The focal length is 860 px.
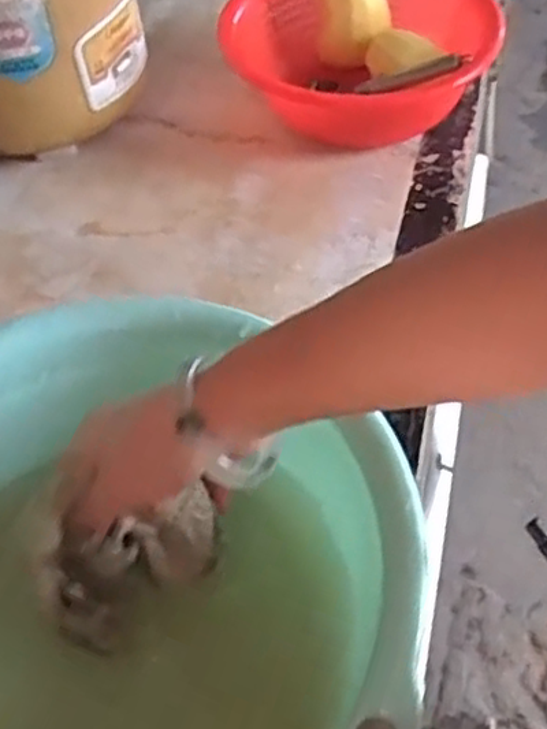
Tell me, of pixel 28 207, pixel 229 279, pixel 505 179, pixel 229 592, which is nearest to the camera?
pixel 229 592

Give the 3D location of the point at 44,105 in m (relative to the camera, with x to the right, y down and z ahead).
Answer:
(-0.196, -0.226, 0.744)

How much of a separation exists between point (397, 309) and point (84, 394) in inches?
9.58

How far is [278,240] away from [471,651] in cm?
83.6

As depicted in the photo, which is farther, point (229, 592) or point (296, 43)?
point (296, 43)

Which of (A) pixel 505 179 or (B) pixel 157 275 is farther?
(A) pixel 505 179

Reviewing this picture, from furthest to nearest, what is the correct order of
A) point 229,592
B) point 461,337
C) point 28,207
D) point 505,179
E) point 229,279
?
point 505,179, point 28,207, point 229,279, point 229,592, point 461,337

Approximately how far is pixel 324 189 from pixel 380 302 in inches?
14.80

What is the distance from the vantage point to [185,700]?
0.479 metres

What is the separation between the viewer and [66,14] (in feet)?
2.270

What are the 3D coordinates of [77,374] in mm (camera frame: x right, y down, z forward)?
(-115, 2, 534)

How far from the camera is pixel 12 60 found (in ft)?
2.287

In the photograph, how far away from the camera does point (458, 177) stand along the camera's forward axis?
29.05 inches

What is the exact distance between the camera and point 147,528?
48.1 centimetres

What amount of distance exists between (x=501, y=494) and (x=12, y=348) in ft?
3.468

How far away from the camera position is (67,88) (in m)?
0.736

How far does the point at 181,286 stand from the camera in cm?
69.0

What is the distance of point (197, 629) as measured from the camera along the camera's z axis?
49.1cm

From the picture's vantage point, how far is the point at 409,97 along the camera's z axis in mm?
678

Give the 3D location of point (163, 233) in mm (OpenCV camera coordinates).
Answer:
(-92, -115, 737)

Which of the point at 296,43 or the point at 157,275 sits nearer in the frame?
the point at 157,275

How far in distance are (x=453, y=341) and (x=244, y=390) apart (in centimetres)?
10.0

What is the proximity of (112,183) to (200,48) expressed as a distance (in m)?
0.227
